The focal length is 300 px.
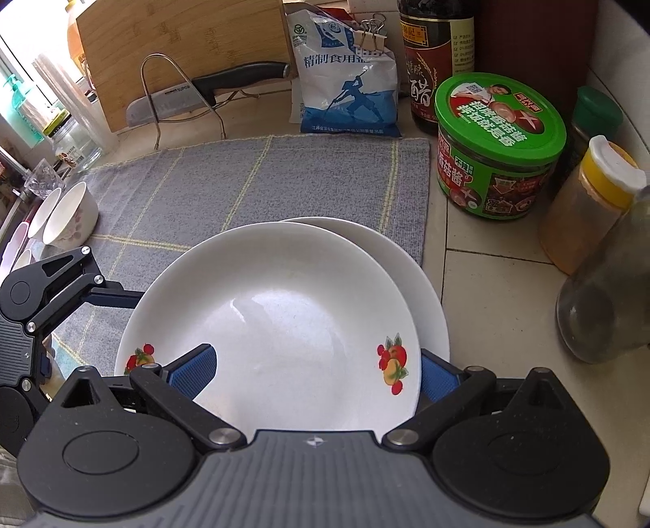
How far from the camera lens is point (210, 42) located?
0.27m

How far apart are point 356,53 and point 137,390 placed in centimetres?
33.0

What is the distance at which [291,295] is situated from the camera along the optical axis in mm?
155

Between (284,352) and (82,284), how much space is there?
14.7 cm

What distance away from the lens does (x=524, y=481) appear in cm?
3.5

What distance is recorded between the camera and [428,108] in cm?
23.9

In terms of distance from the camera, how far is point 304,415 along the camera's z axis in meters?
0.13

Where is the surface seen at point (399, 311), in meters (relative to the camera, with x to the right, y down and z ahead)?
(0.034, 0.014, 0.120)

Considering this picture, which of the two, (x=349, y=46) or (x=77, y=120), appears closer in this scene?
(x=349, y=46)

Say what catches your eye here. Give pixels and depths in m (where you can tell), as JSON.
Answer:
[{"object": "small bowls", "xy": [69, 219]}, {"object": "top plate", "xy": [280, 325], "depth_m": 0.154}, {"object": "green jar", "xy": [500, 146], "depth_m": 0.149}]

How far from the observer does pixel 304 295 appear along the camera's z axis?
0.15 meters

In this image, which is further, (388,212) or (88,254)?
(388,212)

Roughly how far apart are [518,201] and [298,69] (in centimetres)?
26.0

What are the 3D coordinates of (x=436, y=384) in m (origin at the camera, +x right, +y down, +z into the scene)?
(0.044, 0.039, 0.100)

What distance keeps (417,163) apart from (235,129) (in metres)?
0.24

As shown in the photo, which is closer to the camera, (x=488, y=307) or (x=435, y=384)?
(x=435, y=384)

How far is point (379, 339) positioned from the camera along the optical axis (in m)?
0.13

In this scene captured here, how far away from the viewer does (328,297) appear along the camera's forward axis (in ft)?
0.48
